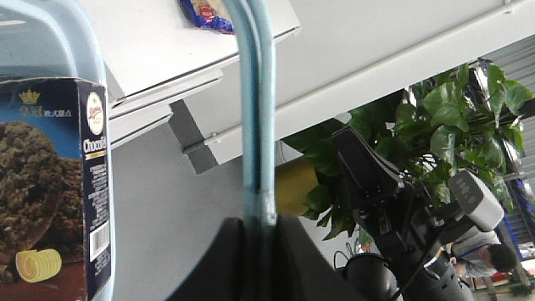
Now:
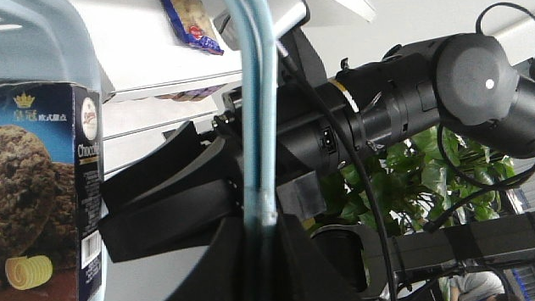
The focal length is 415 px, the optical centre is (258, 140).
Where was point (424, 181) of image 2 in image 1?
[432, 148]
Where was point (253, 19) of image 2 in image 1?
moved
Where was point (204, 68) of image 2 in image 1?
[216, 51]
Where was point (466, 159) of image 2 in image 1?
[474, 122]
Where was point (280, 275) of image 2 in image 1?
on the gripper
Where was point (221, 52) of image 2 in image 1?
[234, 32]
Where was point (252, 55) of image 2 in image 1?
moved
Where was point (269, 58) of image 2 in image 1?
moved
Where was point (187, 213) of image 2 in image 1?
out of view
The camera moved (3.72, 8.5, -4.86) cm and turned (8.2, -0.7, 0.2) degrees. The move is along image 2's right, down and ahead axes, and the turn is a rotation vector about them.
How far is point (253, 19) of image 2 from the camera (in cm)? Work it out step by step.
Match in image 1: it moved, so can't triangulate
Estimated depth ≈ 10.6 cm
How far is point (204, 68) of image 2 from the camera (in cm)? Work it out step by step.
Match in image 1: (216, 51)
Lens distortion: small
Corrected for the turn = (216, 51) rotated by (-8.2, 0.7, -0.2) degrees = (222, 112)
Disparity in y = 112 - 68 = 44 px
Pixels from centre = 112 - 140 = -28 px
Depth = (focal length × move down - pixels from centre × move ahead) / disparity = (415 × 8.5 - (-28) × (-4.86)) / 44 = (3527.5 - 136.08) / 44 = 3391.42 / 44 = 77.1 cm
